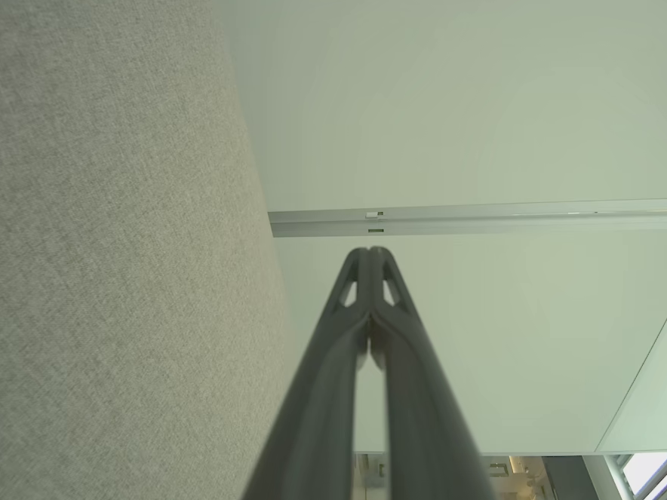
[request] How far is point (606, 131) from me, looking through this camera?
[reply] 61.5 cm
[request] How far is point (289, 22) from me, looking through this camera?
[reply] 58.8 cm
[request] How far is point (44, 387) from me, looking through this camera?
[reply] 16.3 cm
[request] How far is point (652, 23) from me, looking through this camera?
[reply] 51.2 cm
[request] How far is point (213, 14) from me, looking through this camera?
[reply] 32.1 cm
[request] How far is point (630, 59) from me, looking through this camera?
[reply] 54.6 cm
